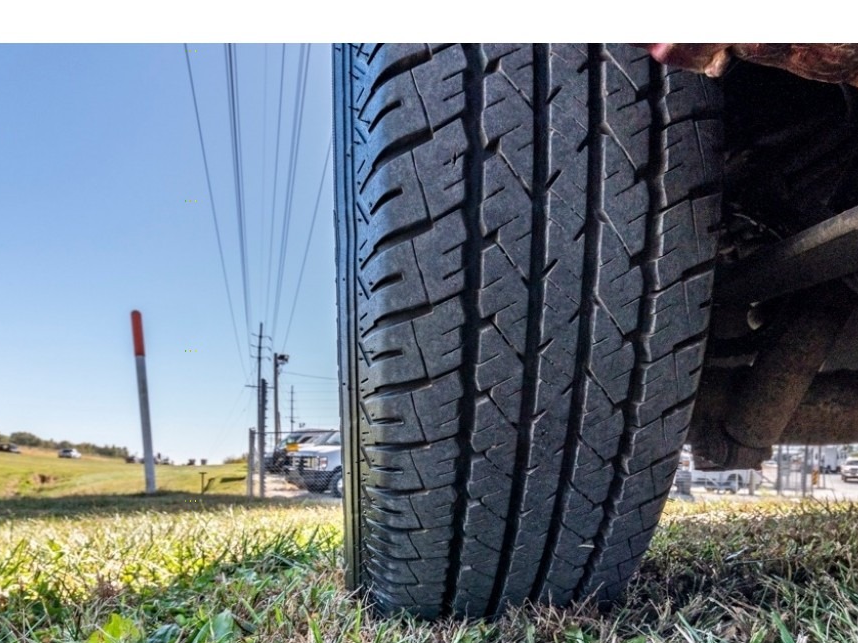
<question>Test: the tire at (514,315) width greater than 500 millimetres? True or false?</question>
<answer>False</answer>
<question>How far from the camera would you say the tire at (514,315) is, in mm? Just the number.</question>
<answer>469</answer>
